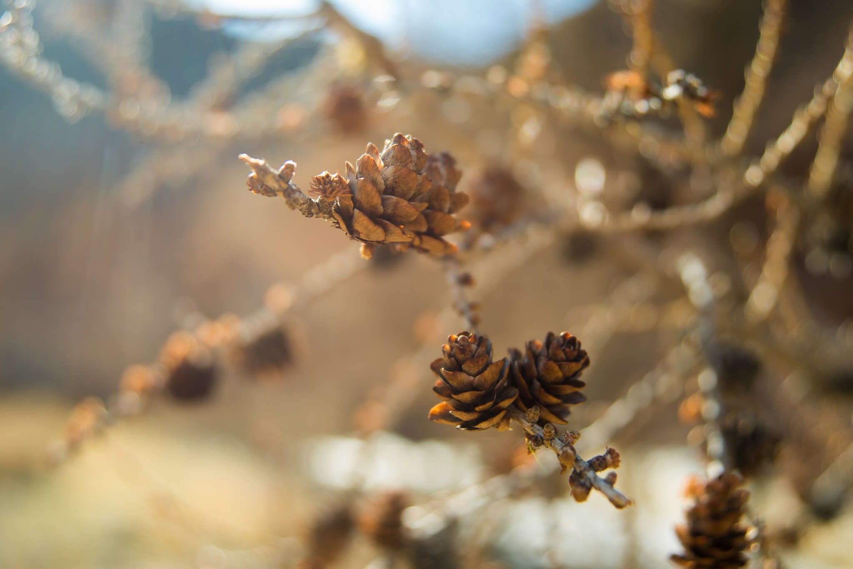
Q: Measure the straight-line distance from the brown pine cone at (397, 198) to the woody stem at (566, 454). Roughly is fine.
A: about 5 cm
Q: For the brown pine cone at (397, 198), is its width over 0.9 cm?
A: yep
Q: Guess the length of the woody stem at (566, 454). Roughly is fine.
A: about 3 cm
